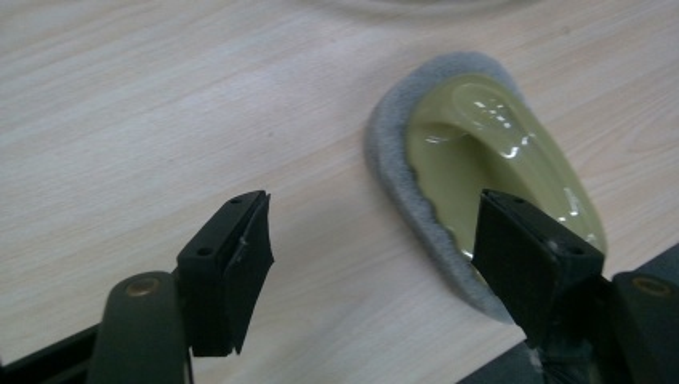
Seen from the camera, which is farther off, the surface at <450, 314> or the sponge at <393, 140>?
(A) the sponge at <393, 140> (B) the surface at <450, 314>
B
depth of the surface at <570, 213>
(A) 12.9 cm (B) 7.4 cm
A
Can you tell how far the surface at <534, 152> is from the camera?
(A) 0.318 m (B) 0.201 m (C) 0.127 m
C
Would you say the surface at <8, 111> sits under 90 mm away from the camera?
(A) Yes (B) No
B
